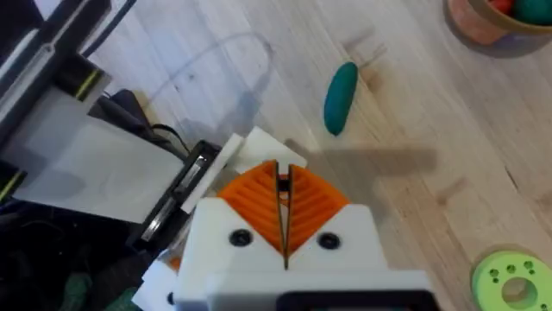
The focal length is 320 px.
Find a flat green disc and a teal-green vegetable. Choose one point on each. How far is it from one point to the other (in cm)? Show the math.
Flat green disc: at (509, 281), depth ≈ 37.8 cm
Teal-green vegetable: at (340, 97), depth ≈ 38.3 cm
Offset in the image plane ≈ 30.1 cm
Depth offset = 38.3 − 37.8 = 0.5 cm
Distance = √(offset in the image plane² + depth offset²) = √(30.1² + 0.5²) = 30.1 cm
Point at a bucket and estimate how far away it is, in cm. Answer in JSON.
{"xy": [496, 22], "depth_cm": 31.1}
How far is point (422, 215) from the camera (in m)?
0.398
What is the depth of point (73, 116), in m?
0.162
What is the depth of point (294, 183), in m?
0.180
